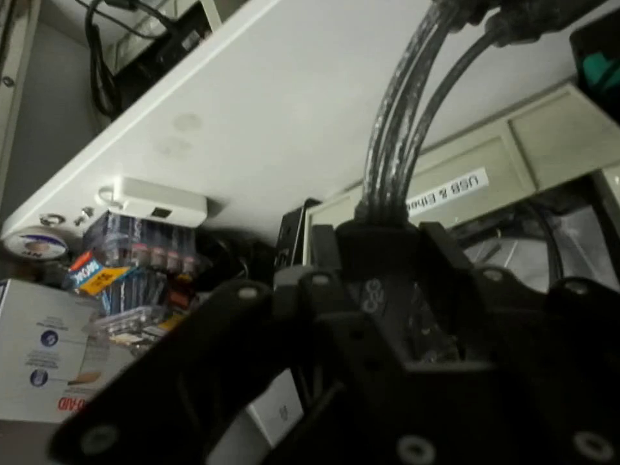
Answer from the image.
How far back from the lens is the beige plastic bin seen at (574,143)?
A) 18.7 cm
B) 27.1 cm
=> B
Please report the distance between the lens and the spot at pixel (152,128).
A) 30.1 cm
B) 52.3 cm
=> A
Is the spot at pixel (313,376) nearer to the camera than the spot at pixel (336,216), or the other way round?
A) the spot at pixel (313,376)
B) the spot at pixel (336,216)
=> A
Which is closest to the camera between the spot at pixel (201,337) and the spot at pixel (196,248)?
A) the spot at pixel (201,337)
B) the spot at pixel (196,248)
=> A
Kindly provide the distance between the spot at pixel (196,248) and the beige plastic bin seen at (574,143).
A) 29.3 cm
B) 46.4 cm
=> A
Could you tell me how far apart the spot at pixel (201,337) and the spot at pixel (152,128) really are?
A) 12.1 cm
B) 23.3 cm
=> B
Compute the depth of the spot at pixel (315,183) in camera coordinates.
A) 22.7 cm
B) 37.7 cm
=> B
